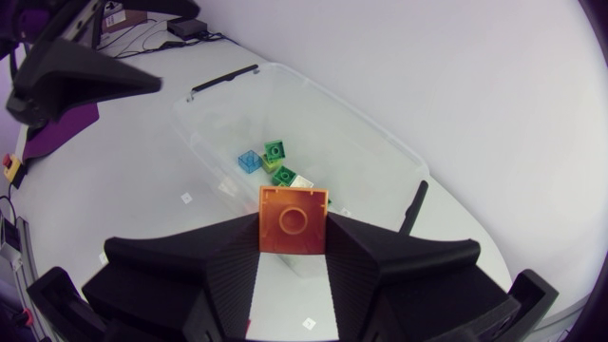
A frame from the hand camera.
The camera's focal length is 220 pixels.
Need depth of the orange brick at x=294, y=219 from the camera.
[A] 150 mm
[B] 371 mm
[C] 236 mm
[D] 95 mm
[D] 95 mm
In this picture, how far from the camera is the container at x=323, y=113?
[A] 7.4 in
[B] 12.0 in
[B] 12.0 in
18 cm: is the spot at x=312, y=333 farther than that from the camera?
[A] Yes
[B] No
[A] Yes
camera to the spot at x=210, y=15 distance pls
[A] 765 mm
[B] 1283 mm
[A] 765 mm
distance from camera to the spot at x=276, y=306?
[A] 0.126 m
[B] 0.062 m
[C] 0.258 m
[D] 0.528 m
[C] 0.258 m
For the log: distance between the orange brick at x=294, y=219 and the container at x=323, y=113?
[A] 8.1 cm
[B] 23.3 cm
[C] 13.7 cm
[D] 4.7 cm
[B] 23.3 cm
